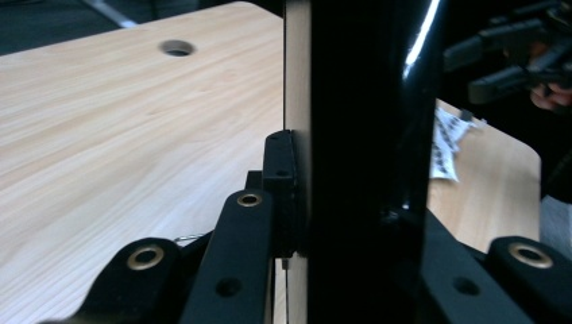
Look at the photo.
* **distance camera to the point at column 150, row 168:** 28 cm
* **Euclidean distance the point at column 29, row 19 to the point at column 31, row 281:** 199 cm
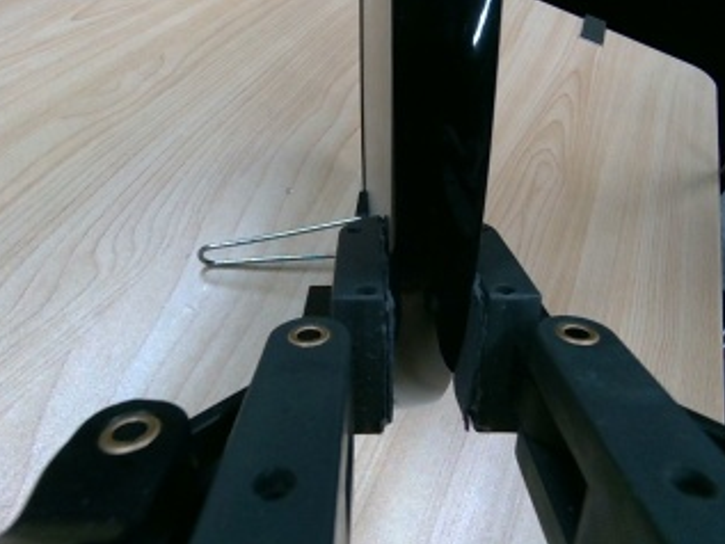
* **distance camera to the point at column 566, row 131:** 34 cm
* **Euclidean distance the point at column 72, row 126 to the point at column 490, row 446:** 25 cm
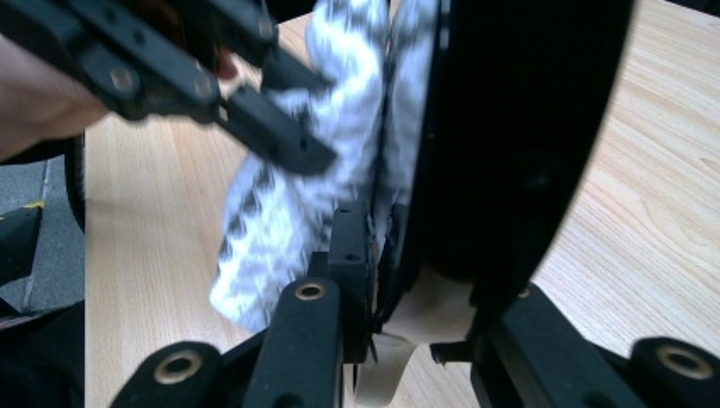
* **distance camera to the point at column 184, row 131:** 36 cm
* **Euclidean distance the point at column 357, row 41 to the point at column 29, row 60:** 12 cm
